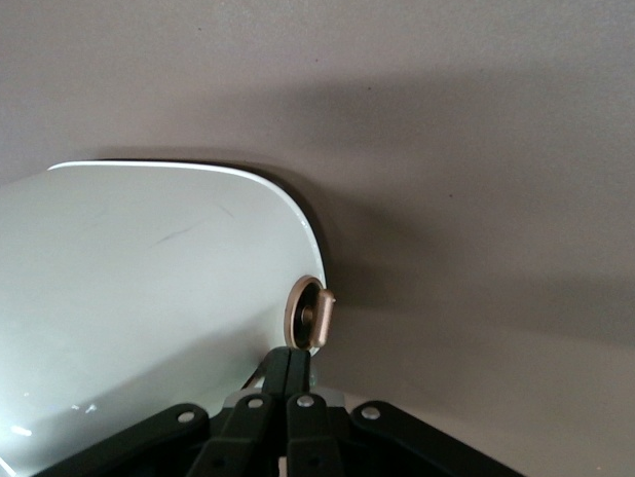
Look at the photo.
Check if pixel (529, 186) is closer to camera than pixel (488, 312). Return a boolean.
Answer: True
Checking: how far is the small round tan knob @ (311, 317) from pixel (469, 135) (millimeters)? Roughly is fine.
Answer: Approx. 113 mm.
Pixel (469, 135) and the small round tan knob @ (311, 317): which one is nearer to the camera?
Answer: Pixel (469, 135).
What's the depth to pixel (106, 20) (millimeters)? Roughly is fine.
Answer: Approx. 221 mm.
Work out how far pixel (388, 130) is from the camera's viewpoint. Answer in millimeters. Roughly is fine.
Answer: Approx. 183 mm.
